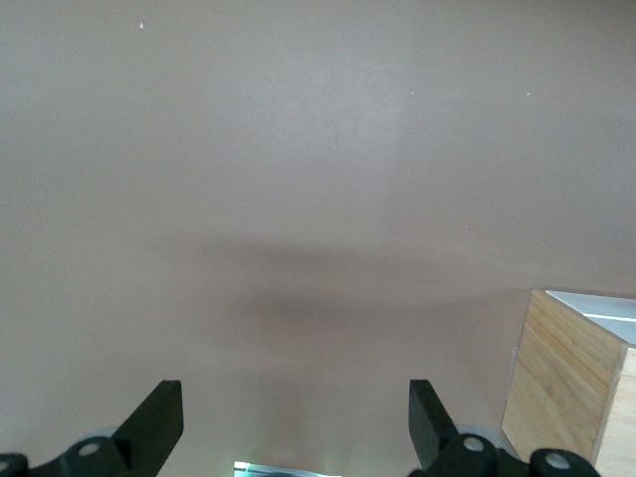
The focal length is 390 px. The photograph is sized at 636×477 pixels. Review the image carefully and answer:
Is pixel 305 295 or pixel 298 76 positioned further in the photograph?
pixel 305 295

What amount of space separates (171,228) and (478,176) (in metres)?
0.47

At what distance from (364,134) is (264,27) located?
20.3 centimetres

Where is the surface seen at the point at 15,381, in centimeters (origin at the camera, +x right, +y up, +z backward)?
(-52.0, -23.5, -65.0)

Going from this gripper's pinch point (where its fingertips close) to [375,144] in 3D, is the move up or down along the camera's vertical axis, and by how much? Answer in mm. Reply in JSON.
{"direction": "up", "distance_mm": 207}

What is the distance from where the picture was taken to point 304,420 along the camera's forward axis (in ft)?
2.16

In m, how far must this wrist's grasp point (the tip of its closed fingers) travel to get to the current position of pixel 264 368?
0.51

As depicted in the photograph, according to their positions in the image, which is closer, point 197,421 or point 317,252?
point 317,252

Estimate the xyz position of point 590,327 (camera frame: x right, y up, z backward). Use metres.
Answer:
(0.340, -0.107, -0.481)

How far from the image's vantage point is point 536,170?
1.865 feet

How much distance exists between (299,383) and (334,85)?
0.47 m

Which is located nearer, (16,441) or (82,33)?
(82,33)

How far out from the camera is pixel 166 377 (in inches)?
25.33

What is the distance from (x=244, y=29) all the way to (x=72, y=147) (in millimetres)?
310

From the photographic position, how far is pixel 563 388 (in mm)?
510

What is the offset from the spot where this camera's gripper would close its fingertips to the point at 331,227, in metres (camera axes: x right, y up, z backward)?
(0.026, 0.087, -0.429)

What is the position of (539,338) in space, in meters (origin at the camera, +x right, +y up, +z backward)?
(0.330, -0.145, -0.579)

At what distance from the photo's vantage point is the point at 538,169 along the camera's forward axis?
56.8cm

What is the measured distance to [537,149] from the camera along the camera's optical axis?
56.2 centimetres

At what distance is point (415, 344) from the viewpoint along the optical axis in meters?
0.63

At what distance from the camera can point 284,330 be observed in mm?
628

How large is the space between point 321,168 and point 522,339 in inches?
16.68

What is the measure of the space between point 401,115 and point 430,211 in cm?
14.7

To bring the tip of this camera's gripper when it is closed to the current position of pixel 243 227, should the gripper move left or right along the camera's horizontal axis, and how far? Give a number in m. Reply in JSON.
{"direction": "left", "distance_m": 0.109}

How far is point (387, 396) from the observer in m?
0.65
